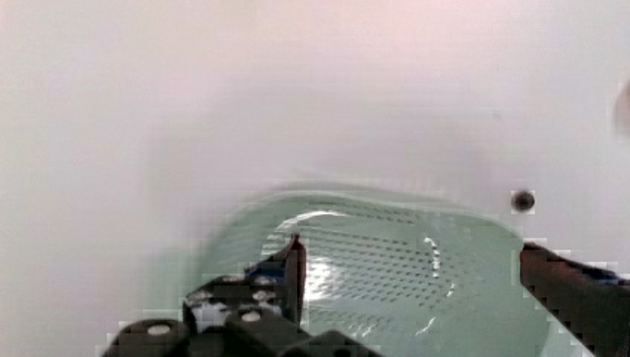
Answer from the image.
proximity winner the surface at 587,327 vs the surface at 553,286 = surface at 587,327
est. distance the surface at 606,286 to the surface at 562,311 (cm) = 2.2
the surface at 253,326 depth from viewpoint (cm) = 9.9
the surface at 562,311 camera range (cm) = 14.3
